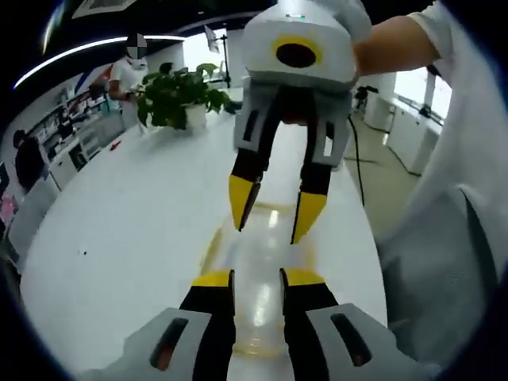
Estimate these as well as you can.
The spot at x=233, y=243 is 0.0 centimetres above the tabletop.
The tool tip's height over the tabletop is 11.6 centimetres.
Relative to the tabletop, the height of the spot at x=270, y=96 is 21.1 centimetres.
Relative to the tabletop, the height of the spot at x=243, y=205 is 13.3 centimetres.
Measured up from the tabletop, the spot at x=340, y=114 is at 20.5 centimetres.
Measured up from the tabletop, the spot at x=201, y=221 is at 0.0 centimetres.
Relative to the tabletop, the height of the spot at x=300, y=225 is 12.6 centimetres.
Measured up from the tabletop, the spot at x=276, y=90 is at 21.6 centimetres.
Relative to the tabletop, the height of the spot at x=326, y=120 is 19.8 centimetres.
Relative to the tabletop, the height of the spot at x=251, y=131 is 18.4 centimetres.
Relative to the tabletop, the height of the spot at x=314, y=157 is 17.3 centimetres.
